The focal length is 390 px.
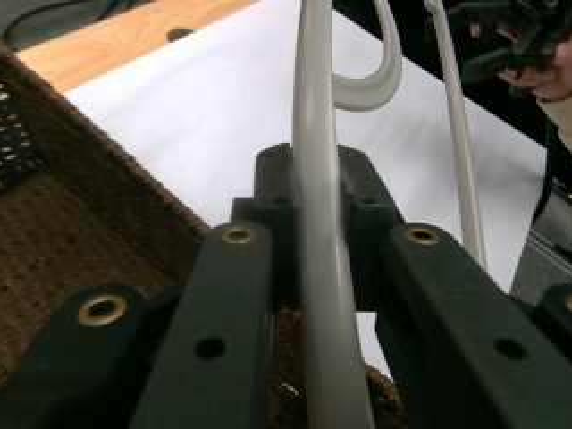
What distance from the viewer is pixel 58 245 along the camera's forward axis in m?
0.312

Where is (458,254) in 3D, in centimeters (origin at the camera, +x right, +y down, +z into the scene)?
(3.3, 0.8, 7.5)

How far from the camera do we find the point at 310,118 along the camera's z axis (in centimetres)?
10.2

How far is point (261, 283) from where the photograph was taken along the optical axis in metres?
0.067

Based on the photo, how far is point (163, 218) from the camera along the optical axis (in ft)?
0.822

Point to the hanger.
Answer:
[313,88]

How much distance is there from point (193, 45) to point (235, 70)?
65 mm

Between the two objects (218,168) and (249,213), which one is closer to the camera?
(249,213)

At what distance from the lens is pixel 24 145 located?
32.8 cm

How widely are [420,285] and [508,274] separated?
0.441 metres

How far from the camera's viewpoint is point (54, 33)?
4.553 ft

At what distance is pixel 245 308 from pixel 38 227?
32.0 cm

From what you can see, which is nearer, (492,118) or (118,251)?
(118,251)

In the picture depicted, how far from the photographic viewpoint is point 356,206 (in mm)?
86

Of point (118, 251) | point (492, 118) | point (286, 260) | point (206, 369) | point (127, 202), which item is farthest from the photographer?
point (492, 118)

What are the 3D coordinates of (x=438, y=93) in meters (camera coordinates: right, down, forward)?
(0.242, -0.192, 0.614)

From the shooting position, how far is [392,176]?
0.477m

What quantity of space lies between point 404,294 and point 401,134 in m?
0.489
